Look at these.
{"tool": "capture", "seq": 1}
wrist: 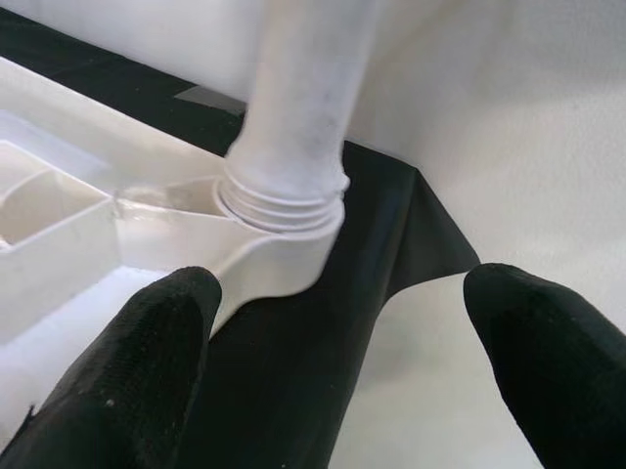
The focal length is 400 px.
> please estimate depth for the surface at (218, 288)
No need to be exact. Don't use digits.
One hundred two millimetres.
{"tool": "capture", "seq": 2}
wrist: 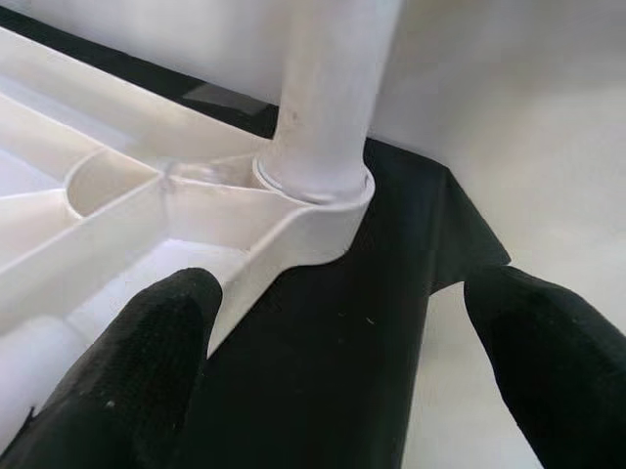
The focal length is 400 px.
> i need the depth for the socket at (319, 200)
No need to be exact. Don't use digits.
Two hundred five millimetres.
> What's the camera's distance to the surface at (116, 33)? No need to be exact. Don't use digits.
Four hundred fifty-seven millimetres.
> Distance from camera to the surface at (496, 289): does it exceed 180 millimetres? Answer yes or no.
No.
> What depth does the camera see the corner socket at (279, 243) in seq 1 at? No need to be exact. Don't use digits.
One hundred ninety-four millimetres.
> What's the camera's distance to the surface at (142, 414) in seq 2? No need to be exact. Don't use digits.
Sixty-one millimetres.
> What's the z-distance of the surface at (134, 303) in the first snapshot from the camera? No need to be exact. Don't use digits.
Seventy-nine millimetres.
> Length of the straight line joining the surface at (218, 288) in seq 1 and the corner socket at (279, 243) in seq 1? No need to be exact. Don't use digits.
Ninety-two millimetres.
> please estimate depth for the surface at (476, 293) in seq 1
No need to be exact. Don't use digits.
Ninety-seven millimetres.
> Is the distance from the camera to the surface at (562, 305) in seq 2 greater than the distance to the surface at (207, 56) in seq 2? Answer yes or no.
No.
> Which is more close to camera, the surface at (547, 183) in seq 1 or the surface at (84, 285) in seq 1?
The surface at (84, 285) in seq 1.
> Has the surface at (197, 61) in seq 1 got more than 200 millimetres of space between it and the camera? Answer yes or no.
Yes.
